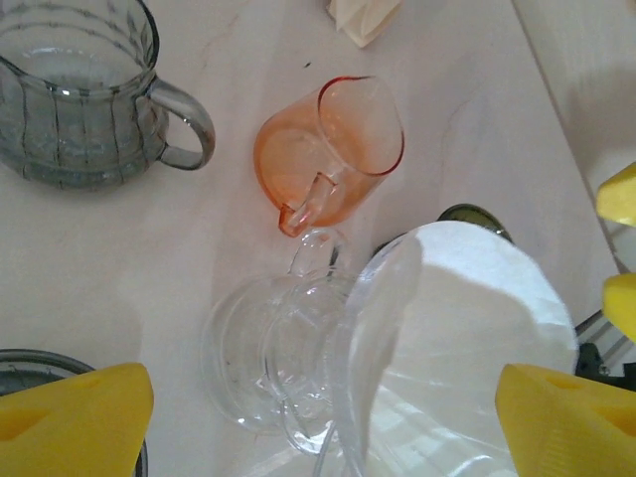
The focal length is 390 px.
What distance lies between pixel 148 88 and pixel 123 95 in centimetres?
1.4

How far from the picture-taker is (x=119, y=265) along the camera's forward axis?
9.79 inches

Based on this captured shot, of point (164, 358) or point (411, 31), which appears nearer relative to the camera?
point (164, 358)

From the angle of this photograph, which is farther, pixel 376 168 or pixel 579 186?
pixel 579 186

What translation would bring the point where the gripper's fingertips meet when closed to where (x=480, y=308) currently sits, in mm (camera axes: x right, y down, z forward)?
(63, -7, 63)

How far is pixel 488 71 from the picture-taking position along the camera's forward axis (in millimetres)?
540

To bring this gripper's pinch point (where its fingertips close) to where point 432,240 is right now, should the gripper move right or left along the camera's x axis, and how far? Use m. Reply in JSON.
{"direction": "right", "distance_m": 0.040}

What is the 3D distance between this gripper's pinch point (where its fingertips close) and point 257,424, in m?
0.201

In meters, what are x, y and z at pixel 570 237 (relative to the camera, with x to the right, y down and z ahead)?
(0.350, -0.001, 0.537)

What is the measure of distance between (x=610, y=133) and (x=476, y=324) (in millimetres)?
625

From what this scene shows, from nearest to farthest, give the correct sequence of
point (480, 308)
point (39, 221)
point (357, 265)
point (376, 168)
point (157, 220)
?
point (480, 308), point (39, 221), point (157, 220), point (376, 168), point (357, 265)

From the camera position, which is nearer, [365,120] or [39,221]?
[39,221]

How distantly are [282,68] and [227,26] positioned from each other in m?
0.058

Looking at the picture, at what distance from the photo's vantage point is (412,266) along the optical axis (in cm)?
14.2

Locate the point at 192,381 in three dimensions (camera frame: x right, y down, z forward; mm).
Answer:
(-82, 93, 253)

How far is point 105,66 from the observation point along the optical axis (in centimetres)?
24.1

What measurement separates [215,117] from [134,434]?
0.266 m

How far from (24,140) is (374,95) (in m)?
0.223

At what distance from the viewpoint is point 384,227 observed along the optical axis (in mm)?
370

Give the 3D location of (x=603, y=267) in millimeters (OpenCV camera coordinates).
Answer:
(416, 43, 563)

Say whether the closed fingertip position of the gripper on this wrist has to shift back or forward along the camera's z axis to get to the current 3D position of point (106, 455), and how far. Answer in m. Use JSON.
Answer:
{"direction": "back", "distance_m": 0.017}

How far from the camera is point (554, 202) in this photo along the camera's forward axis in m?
0.537

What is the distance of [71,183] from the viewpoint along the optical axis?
0.226 m

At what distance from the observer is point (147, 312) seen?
0.250m

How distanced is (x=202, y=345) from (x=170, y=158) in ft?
0.414

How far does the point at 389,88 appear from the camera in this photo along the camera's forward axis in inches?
16.70

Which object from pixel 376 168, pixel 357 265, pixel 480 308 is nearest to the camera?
pixel 480 308
